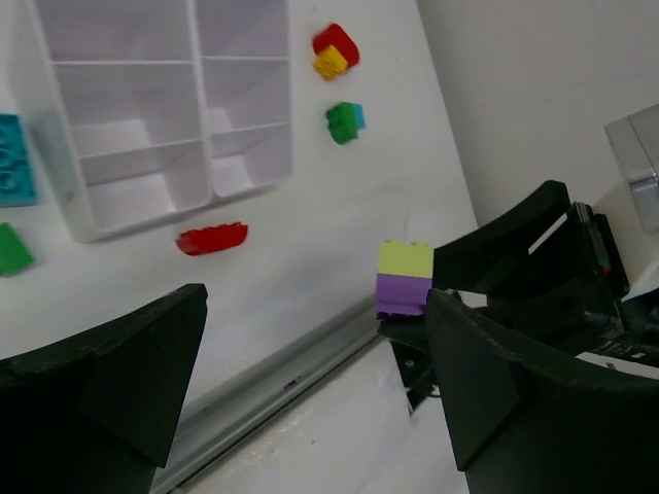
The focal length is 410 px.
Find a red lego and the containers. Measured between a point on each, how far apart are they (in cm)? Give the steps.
Red lego: pixel (211, 238), depth ≈ 37.1 cm
Containers: pixel (153, 113), depth ≈ 34.8 cm
Difference across the image ≈ 11.6 cm
Depth difference = 37.1 − 34.8 = 2.3 cm
Distance = √(difference across the image² + depth difference²) = √(11.6² + 2.3²) = 11.8 cm
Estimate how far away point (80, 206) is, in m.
0.273
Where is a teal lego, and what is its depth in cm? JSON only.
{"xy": [12, 160], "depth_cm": 28.7}
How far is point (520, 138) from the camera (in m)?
0.737
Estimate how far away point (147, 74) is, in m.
0.282
